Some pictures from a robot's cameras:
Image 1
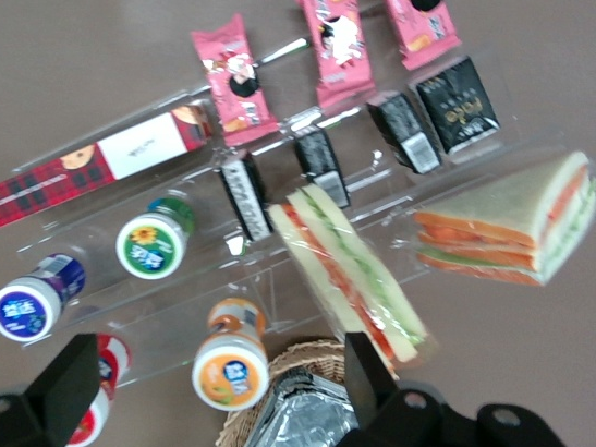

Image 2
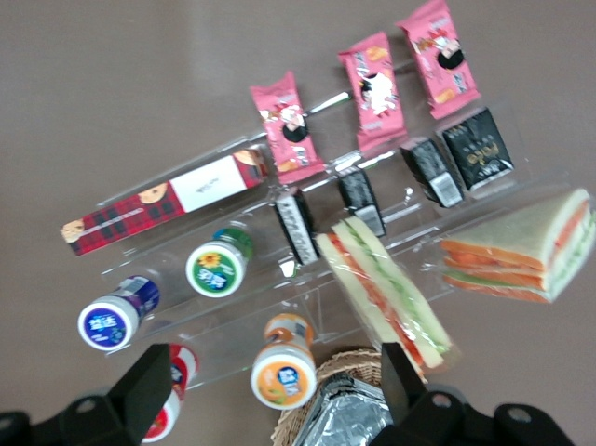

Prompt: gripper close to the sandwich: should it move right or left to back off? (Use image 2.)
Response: left

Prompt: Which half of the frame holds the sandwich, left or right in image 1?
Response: right

